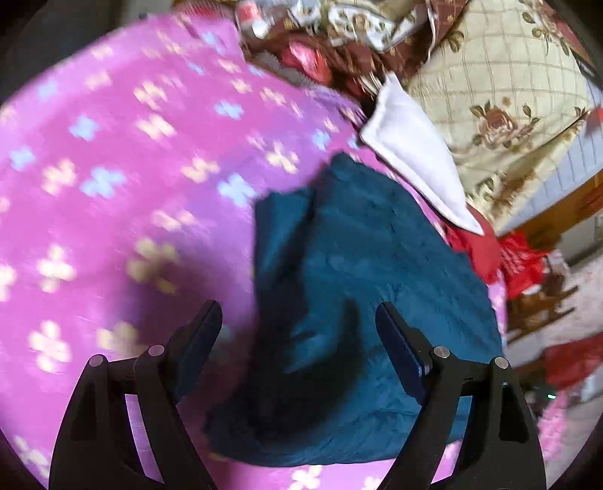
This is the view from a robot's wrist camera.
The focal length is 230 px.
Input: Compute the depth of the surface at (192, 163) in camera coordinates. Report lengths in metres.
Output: It's roughly 0.210 m from the lens.
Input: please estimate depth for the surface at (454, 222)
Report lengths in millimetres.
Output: Depth: 492 mm.
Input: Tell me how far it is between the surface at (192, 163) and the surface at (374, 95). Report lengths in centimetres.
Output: Looks like 56.1 cm.
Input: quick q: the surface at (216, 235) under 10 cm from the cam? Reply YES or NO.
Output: NO
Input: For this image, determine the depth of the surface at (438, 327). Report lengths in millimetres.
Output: I'd say 183 mm.
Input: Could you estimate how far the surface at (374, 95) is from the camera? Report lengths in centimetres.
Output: 52.5 cm from the camera.
